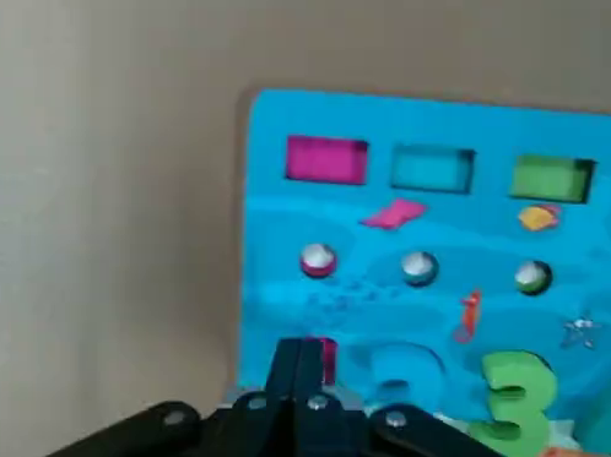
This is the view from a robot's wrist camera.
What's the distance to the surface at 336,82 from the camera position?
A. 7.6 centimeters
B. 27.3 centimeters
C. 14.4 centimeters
C.
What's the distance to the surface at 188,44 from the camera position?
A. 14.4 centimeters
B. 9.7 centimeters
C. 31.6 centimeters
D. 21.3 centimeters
A.
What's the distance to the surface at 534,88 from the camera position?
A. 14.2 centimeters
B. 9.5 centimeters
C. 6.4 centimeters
A.
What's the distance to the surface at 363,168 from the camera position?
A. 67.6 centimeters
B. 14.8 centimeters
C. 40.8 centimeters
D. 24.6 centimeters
B.
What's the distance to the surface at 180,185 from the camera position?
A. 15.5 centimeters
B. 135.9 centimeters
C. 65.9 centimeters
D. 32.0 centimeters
A.
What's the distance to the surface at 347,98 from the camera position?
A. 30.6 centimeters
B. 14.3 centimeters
B.
